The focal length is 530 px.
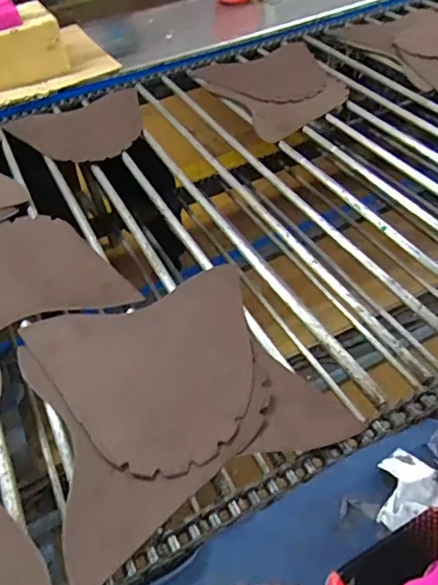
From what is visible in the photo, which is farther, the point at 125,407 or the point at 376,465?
the point at 125,407

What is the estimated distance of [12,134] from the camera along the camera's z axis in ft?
2.93

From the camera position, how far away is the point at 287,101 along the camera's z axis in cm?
91.9

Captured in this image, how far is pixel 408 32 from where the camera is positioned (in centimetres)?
106.8

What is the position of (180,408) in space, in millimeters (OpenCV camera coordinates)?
(-39, 113, 527)

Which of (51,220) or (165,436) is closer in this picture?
(165,436)

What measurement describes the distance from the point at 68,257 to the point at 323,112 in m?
0.51

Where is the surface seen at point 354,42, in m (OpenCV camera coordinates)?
(0.285, -0.525, 1.086)

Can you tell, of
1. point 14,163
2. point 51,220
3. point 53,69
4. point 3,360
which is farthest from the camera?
point 53,69

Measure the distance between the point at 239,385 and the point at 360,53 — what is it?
0.82 meters

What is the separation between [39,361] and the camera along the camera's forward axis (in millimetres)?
565

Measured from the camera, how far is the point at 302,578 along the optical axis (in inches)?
15.89

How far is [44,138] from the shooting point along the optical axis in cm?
86.6

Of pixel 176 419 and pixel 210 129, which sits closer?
pixel 176 419

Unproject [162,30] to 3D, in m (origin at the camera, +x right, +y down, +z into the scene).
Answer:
(-0.139, -0.647, 1.253)

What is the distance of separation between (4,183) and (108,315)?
34.7 centimetres

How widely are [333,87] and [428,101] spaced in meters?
0.17

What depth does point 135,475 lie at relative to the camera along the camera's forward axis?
0.47 meters

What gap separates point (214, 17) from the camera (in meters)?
1.30

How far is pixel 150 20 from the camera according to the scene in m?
1.23

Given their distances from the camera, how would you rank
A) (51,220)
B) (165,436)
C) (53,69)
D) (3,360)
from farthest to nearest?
(53,69)
(51,220)
(3,360)
(165,436)

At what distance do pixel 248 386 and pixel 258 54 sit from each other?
0.82 meters

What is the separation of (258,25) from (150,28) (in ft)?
0.91
